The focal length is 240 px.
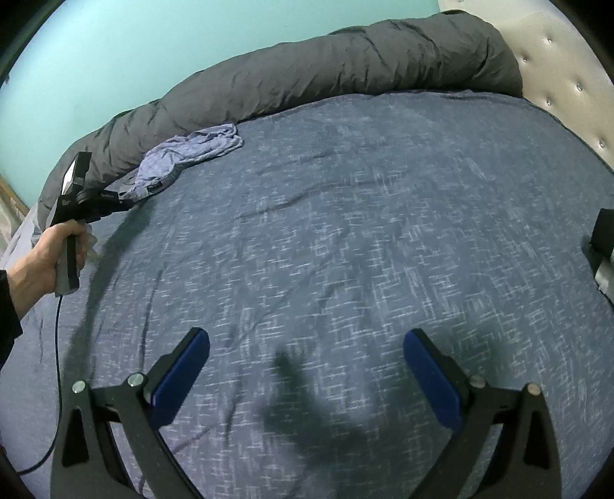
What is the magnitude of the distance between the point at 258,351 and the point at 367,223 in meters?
0.14

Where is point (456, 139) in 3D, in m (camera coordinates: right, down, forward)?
(0.225, -0.191, 0.269)

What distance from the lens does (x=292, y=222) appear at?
233 mm

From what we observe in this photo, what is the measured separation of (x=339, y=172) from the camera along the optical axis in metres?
0.27

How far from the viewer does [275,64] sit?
39.9 centimetres

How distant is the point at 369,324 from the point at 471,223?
0.462 ft

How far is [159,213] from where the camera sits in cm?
32.2

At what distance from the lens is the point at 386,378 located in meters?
0.13

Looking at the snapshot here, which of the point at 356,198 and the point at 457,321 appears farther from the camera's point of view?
the point at 356,198

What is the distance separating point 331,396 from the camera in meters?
0.14

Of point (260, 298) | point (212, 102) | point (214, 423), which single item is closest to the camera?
point (214, 423)

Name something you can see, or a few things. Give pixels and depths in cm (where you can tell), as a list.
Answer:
- blue flecked bedsheet [345, 230]: 21.2 cm
- turquoise wall [154, 50]
- cream tufted headboard [568, 77]

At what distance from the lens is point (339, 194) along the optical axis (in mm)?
244

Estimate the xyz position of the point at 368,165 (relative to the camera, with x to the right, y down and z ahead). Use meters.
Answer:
(0.075, -0.123, 0.266)

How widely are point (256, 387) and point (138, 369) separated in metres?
0.13

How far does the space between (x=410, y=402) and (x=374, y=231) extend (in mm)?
143

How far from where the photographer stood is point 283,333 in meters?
0.17

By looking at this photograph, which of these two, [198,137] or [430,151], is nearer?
[430,151]
